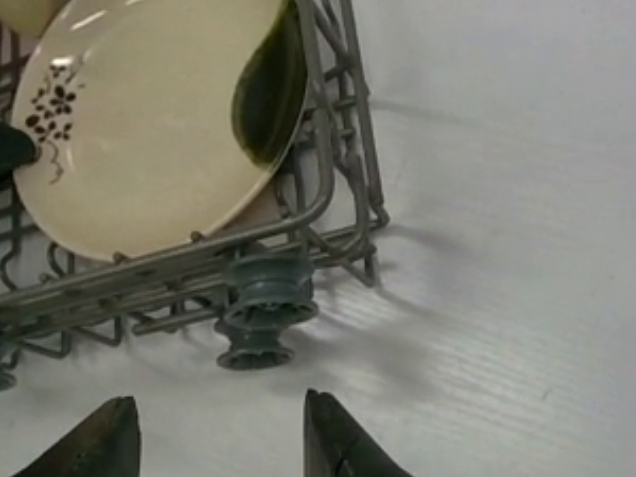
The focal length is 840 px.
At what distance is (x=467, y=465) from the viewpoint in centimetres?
30.0

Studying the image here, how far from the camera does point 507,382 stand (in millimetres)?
305

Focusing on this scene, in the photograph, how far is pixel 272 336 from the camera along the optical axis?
31.2 centimetres

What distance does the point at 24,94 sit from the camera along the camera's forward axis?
0.397m

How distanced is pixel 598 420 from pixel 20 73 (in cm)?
33.0

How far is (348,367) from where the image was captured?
0.327 meters

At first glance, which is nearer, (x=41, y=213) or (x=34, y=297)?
(x=34, y=297)

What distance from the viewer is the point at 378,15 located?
0.370m

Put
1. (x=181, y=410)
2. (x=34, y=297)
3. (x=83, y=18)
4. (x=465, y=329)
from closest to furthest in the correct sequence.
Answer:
(x=34, y=297), (x=465, y=329), (x=181, y=410), (x=83, y=18)

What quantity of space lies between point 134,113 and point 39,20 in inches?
2.48

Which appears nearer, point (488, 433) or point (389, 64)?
point (488, 433)

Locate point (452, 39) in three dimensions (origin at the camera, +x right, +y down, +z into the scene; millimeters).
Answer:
(54, -81, 355)

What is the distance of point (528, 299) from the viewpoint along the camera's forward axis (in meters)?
0.311

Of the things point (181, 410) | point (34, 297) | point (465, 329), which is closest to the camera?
point (34, 297)

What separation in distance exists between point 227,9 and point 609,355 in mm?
215

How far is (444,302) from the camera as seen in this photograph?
12.69 inches

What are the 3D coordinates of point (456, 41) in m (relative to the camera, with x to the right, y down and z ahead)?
(0.056, -0.080, 0.354)

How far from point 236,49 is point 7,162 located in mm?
113

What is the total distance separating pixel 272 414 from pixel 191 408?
0.037 m

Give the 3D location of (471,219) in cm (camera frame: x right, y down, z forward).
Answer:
(5.8, -0.7, 32.8)

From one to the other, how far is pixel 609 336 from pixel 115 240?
0.659 ft

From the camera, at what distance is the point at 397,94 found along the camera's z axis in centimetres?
35.6

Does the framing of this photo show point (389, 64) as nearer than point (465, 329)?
No
